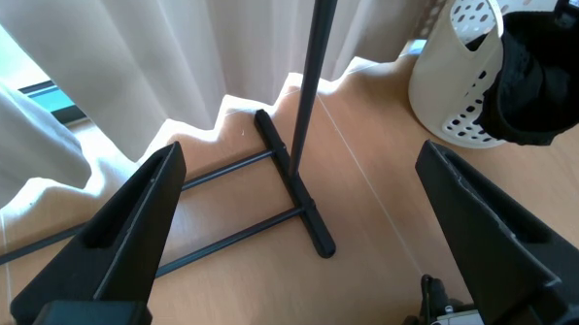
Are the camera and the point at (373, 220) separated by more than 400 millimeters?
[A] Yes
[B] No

A

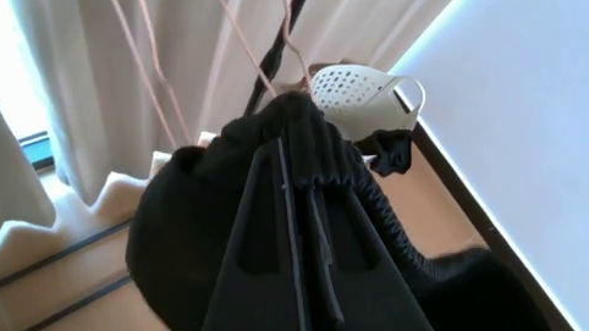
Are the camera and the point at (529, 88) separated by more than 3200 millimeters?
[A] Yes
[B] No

B

